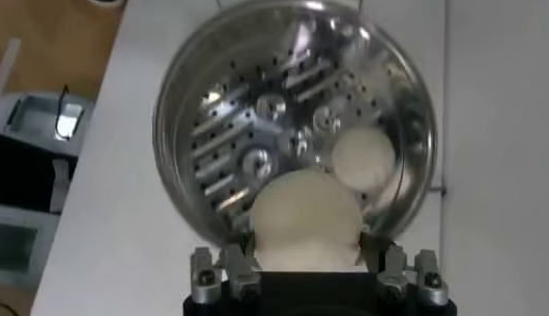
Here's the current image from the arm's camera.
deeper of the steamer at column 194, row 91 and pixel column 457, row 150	Pixel column 457, row 150
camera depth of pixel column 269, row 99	17 in
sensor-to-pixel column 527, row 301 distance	21 in
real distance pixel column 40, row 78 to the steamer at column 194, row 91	50 in
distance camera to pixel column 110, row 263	20 in
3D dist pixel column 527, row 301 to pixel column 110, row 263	26 in
